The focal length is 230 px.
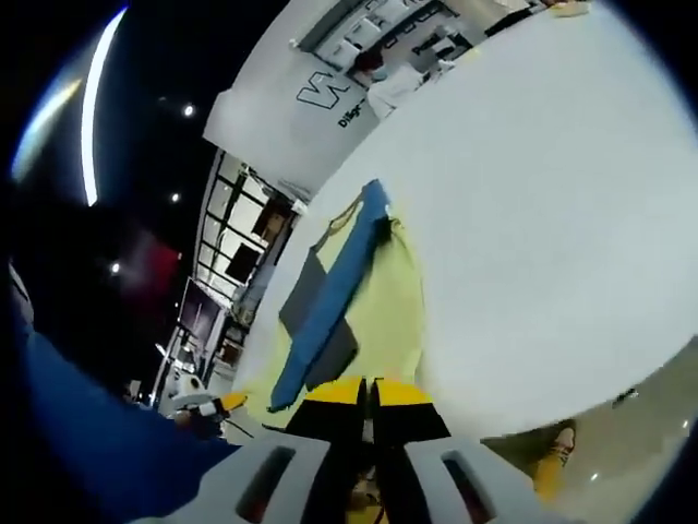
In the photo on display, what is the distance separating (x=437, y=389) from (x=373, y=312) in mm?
109

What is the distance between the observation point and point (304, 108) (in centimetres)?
224.8

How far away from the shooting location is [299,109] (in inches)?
88.71

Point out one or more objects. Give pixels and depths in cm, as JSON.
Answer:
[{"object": "garment", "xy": [376, 300], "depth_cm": 23.0}, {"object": "table", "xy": [545, 197], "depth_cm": 11.9}]

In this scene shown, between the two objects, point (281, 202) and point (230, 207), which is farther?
point (230, 207)

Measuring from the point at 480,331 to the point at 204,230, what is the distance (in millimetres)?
5821

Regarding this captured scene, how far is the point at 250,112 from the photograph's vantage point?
2186 millimetres

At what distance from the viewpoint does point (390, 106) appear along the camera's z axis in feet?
4.403

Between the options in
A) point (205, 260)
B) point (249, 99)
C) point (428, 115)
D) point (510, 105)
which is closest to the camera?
point (510, 105)

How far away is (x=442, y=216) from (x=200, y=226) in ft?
18.720

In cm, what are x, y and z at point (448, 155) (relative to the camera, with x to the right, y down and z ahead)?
(11.4, -15.7, 26.4)

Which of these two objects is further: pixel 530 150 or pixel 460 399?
pixel 530 150

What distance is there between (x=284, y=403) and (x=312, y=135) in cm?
300.4

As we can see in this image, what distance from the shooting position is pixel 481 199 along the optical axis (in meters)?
0.178

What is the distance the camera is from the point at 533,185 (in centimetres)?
13.2

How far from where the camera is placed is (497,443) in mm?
76

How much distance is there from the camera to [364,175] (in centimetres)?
57.8

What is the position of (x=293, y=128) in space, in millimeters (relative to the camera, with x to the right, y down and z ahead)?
(-881, -1845, 2414)
